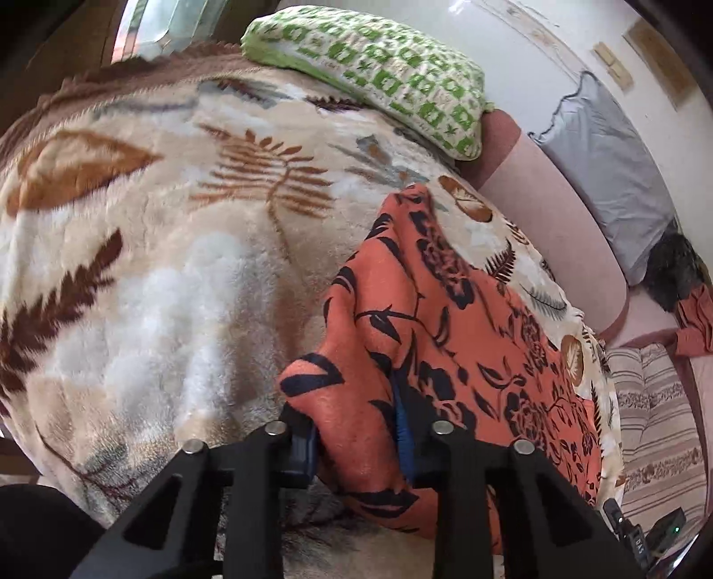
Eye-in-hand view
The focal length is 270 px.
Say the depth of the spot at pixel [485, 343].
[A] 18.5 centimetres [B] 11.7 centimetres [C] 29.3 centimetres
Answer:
[A] 18.5 centimetres
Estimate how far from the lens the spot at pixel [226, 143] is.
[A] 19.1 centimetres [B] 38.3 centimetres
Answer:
[A] 19.1 centimetres
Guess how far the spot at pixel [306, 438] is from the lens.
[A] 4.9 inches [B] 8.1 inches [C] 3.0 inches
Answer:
[C] 3.0 inches
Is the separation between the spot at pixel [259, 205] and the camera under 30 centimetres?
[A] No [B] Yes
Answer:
[B] Yes
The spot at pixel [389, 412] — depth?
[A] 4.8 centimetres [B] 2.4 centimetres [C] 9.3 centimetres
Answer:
[C] 9.3 centimetres
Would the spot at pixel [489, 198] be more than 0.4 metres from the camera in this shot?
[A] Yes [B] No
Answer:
[A] Yes
